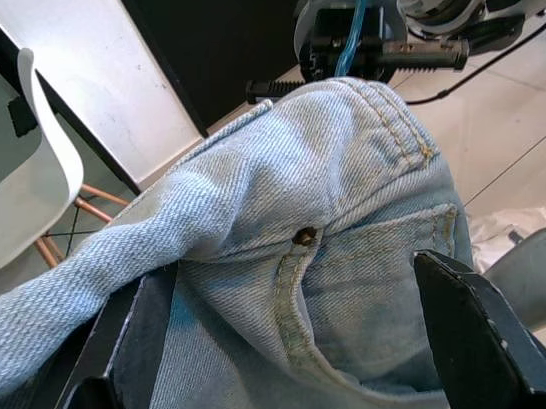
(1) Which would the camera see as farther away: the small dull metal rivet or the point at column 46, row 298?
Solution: small dull metal rivet
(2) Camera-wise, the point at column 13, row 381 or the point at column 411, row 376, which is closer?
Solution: point at column 13, row 381
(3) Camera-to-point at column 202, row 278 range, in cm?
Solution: 10.6
